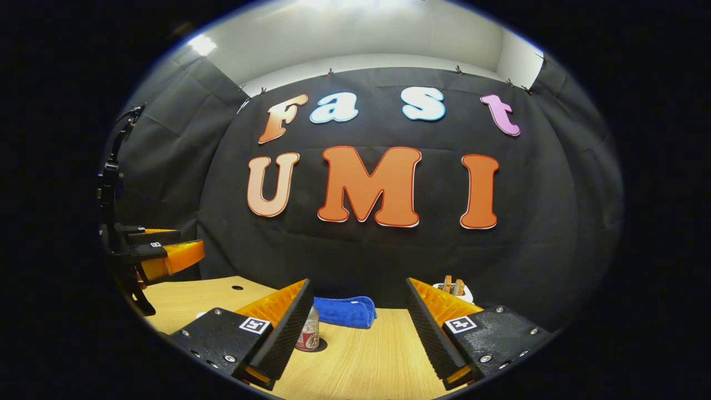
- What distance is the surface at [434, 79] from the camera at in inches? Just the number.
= 29.8
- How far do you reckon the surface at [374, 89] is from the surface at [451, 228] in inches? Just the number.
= 35.2
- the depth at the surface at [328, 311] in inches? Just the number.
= 22.6
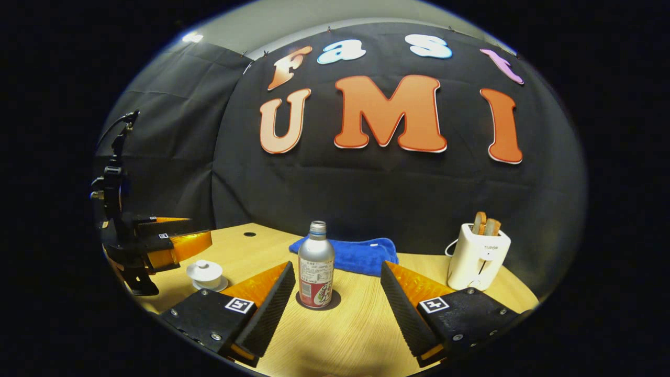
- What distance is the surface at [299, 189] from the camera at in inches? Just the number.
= 26.0
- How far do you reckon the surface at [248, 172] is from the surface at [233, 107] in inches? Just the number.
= 21.5
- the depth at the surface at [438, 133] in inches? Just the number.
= 16.6
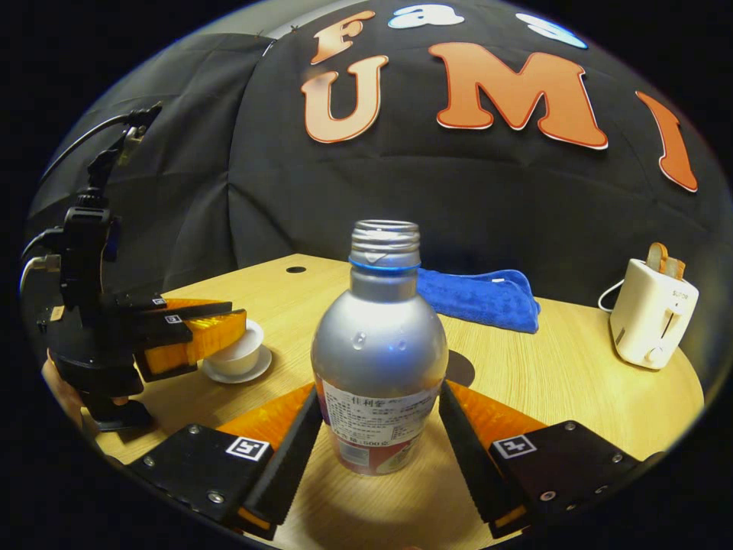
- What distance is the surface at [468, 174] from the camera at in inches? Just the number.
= 18.0
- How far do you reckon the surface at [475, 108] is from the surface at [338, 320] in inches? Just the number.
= 22.4
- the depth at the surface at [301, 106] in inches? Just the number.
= 22.3
